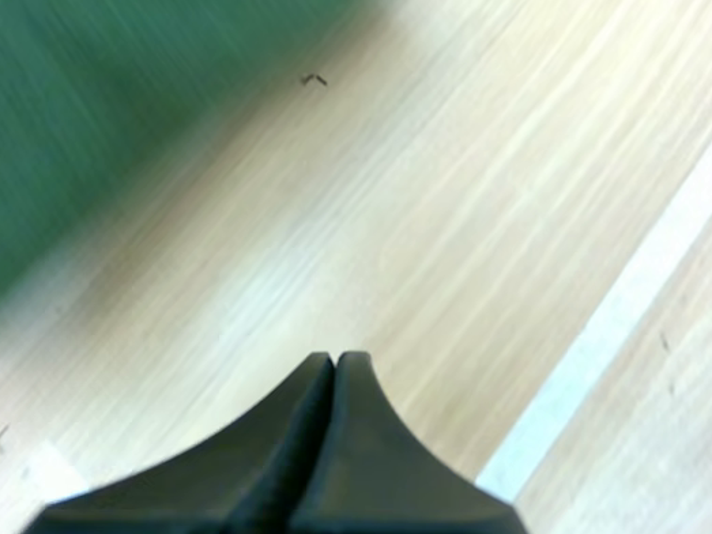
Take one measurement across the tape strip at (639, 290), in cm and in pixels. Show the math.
Real size ~ 1.3 cm
Opposite edges: (618, 275), (654, 300)
Size in the image = sqrt((654 - 618)**2 + (300 - 275)**2) = 44 px
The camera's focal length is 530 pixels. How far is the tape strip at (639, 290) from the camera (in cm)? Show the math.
Depth = focal length * real size / size in the image = 530 * 1.3 / 44 = 15.7 cm
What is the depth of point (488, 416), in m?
0.160
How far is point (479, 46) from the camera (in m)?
0.185
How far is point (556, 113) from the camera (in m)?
0.178
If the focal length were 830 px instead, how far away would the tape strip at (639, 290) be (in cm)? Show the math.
Depth = focal length * real size / size in the image = 830 * 1.3 / 44 = 24.5 cm
